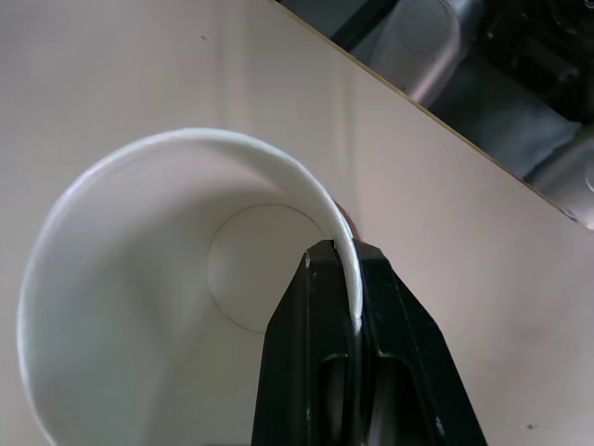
What depth does the camera see the point at (41, 296) at?
[A] 76 mm [B] 130 mm
=> [A]
Which has more distance from the camera: the point at (540, 58) or the point at (360, 98)?
[A] the point at (360, 98) [B] the point at (540, 58)
=> [B]
If you stretched a string from the point at (473, 30) straight to the point at (355, 218), how long would it be?
[A] 526 mm [B] 292 mm
=> [B]
Estimate depth: the point at (185, 133).
[A] 116 mm [B] 27 mm [C] 71 mm [D] 44 mm
=> [C]
Give the 3D distance separating the point at (219, 91) and the point at (185, 133).
[A] 116 mm [B] 391 mm [C] 213 mm [D] 63 mm
=> [C]
What's the camera depth reading for the point at (473, 30)?
[A] 606 mm [B] 385 mm [C] 244 mm
=> [B]
